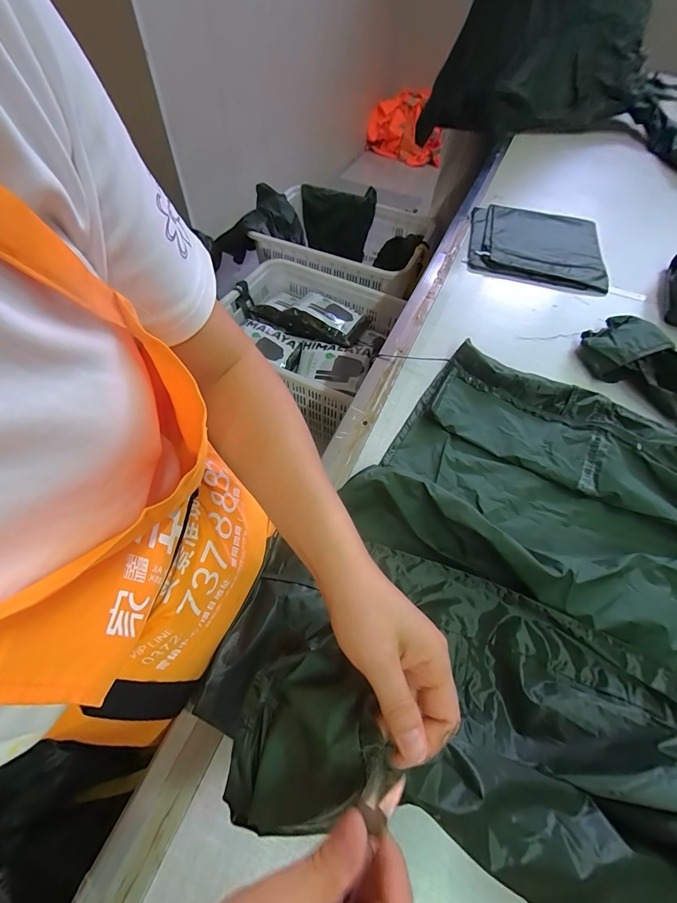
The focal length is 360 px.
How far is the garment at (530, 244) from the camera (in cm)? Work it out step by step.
Edges: (468, 240), (604, 262)
Real span ≈ 34.0 cm
Apparent span = √((604 - 468)² + (262 - 240)²) = 138 px
Distance = focal length × real span / apparent span = 360 × 34.0 / 138 = 88.7 cm
